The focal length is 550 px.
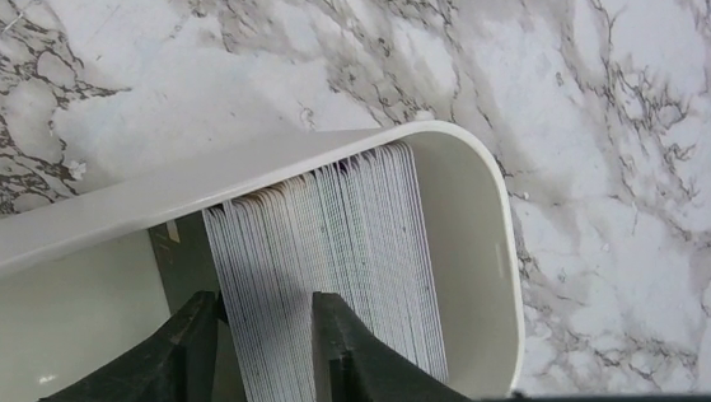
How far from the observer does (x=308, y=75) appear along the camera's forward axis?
216 mm

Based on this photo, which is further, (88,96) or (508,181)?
(508,181)

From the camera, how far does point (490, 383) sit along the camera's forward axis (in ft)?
0.59

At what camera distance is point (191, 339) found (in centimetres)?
10.8

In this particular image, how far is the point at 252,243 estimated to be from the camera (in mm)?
145

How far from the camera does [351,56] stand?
8.94 inches

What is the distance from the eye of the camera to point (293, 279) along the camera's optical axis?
6.00 inches

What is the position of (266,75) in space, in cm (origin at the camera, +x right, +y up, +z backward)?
(-3.4, 4.7, -20.6)

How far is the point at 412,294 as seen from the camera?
0.18 meters

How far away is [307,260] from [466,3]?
0.16m

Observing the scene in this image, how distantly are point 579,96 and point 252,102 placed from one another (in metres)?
0.19

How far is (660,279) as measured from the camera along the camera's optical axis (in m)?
0.38

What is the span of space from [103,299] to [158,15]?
0.318 feet

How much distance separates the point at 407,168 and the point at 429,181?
0.01 meters

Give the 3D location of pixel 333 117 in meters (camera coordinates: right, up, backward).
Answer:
(-0.009, 0.033, -0.225)

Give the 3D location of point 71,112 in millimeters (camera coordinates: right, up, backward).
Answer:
(-90, 28, -168)

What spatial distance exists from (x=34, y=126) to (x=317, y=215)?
9.3 cm

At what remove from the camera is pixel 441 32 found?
9.96 inches

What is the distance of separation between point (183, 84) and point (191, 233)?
66mm

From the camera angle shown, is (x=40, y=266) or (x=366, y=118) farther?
(x=366, y=118)

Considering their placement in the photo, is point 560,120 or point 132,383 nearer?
point 132,383

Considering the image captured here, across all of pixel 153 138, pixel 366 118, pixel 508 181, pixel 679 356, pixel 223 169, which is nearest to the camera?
pixel 223 169

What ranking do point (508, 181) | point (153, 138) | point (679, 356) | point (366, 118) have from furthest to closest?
point (679, 356) → point (508, 181) → point (366, 118) → point (153, 138)
